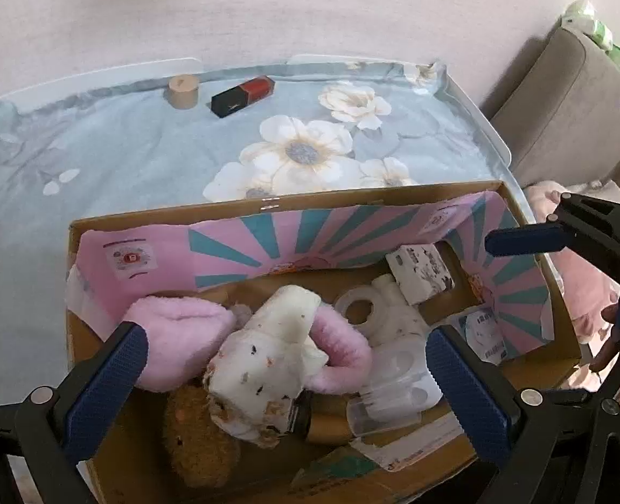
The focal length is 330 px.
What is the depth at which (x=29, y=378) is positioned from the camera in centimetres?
15.5

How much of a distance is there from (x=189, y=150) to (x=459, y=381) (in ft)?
0.95

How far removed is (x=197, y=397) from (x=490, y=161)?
0.48 m

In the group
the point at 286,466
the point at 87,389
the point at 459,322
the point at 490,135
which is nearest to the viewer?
the point at 87,389

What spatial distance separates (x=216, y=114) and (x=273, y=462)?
13.00 inches

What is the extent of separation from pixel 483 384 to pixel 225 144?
29.8cm

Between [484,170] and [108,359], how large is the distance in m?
0.48

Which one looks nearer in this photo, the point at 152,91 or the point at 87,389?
the point at 87,389

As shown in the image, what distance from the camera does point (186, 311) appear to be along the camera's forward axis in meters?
0.19

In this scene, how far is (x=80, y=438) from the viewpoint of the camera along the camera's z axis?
0.187 ft

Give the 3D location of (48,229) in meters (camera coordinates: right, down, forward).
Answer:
(-0.216, -0.019, 0.211)

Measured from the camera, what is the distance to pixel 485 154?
1.425ft

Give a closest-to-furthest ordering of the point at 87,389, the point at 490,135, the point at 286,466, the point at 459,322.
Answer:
the point at 87,389
the point at 286,466
the point at 459,322
the point at 490,135

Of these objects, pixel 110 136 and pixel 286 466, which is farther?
pixel 110 136

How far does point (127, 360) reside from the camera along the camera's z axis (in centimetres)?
8.6

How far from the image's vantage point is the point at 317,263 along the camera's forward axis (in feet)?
0.85

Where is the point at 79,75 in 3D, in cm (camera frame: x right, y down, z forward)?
(-26.4, -20.9, 27.5)

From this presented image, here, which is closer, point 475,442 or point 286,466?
point 475,442

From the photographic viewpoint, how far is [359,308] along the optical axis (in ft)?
0.87

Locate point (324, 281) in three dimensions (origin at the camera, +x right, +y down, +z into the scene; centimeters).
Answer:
(1.2, 2.4, 27.1)

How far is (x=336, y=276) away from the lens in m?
0.28

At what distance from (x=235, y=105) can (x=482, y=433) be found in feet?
1.18

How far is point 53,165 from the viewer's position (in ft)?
0.79
